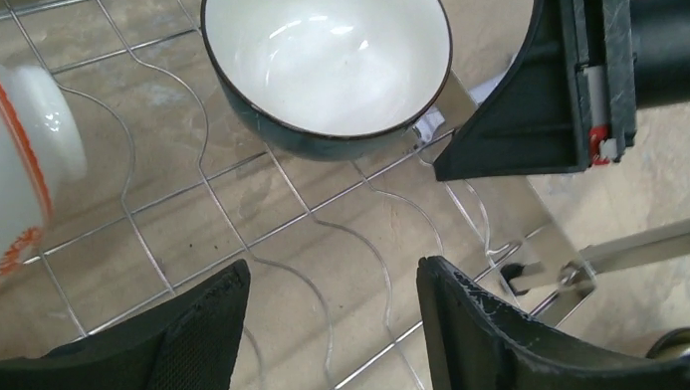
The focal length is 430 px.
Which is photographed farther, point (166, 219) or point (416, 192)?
point (416, 192)

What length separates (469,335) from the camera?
0.096 metres

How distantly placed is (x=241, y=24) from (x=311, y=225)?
127 millimetres

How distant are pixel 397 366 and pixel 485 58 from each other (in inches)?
10.28

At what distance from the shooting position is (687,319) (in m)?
0.340

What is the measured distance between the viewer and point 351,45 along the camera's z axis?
0.221 meters

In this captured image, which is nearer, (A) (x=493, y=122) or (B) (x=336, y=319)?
(A) (x=493, y=122)

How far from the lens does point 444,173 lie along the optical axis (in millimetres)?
249

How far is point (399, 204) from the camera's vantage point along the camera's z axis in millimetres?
299

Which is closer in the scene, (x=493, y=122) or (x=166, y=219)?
(x=493, y=122)

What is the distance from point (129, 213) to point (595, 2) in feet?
0.865

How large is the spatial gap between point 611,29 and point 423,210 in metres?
0.160

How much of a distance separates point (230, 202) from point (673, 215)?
38.2 centimetres

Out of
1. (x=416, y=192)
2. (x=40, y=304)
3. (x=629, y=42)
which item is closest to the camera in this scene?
(x=629, y=42)

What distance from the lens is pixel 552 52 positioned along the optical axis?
7.85 inches

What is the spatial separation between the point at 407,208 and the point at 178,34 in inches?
7.71

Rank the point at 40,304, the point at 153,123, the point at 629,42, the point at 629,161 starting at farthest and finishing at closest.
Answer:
1. the point at 629,161
2. the point at 153,123
3. the point at 40,304
4. the point at 629,42

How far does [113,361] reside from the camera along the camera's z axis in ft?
0.221

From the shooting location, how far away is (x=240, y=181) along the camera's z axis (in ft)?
0.895

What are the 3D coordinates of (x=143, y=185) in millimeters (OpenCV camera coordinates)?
(-118, -6, 256)

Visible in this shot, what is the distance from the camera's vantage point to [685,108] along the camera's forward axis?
42.1 cm

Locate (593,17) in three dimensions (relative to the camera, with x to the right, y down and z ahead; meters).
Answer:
(0.115, -0.082, 0.190)

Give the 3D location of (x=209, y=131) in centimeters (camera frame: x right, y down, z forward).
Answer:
(-8.6, -4.0, 27.7)
